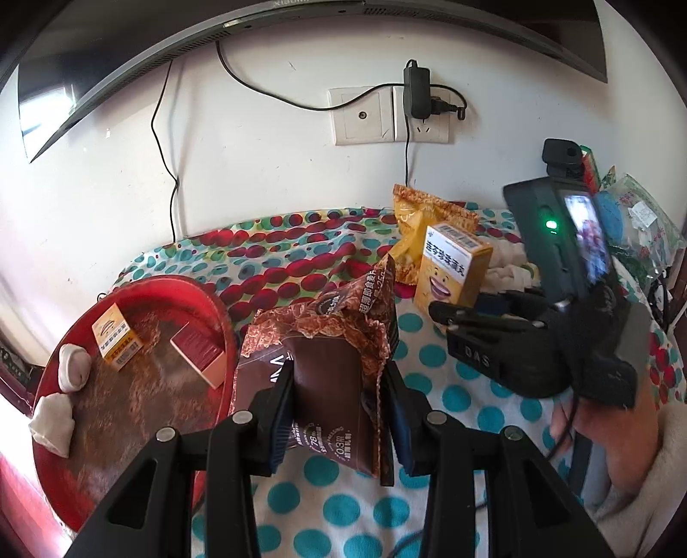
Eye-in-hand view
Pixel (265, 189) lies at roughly 14.4in from the camera.
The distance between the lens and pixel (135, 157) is 11.3in.
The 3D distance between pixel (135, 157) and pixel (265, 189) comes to 9.6in.
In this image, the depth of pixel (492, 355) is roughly 4.5in.
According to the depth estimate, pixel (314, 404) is 3.7in from the camera.
